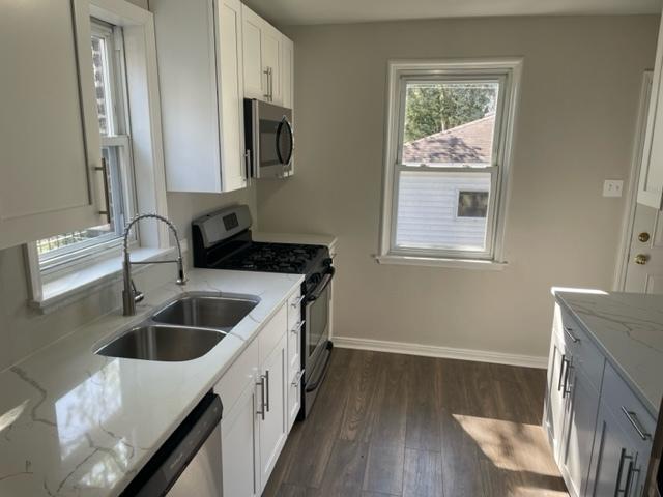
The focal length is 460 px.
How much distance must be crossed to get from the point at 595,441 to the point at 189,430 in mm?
1466

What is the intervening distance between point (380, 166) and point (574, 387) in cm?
185

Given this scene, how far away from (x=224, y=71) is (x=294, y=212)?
1.46 meters

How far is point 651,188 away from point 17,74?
2.20 metres

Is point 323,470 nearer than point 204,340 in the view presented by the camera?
No

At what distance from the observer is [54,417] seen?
1.13m

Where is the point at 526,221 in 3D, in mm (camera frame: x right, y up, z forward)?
(1327, 187, 3102)

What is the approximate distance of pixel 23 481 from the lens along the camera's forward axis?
0.92 m

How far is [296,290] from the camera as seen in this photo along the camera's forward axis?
7.52 ft

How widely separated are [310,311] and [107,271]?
113cm

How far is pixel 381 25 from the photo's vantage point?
9.89 feet

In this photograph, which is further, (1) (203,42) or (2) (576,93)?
(2) (576,93)

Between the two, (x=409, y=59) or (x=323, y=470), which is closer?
(x=323, y=470)

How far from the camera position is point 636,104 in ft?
9.28

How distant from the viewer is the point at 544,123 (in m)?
2.95

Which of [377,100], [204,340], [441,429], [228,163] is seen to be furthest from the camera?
[377,100]

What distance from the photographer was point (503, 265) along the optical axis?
10.5 feet

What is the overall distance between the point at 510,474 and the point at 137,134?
94.0 inches

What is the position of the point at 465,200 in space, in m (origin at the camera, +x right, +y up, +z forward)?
(0.95, 0.34, 3.22)

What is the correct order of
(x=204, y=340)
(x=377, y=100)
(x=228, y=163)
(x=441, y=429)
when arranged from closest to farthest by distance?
1. (x=204, y=340)
2. (x=228, y=163)
3. (x=441, y=429)
4. (x=377, y=100)

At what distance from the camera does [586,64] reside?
284cm

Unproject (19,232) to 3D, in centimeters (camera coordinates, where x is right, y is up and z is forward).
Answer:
(-73, 4, 106)

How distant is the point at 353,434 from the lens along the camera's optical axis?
2.51 meters
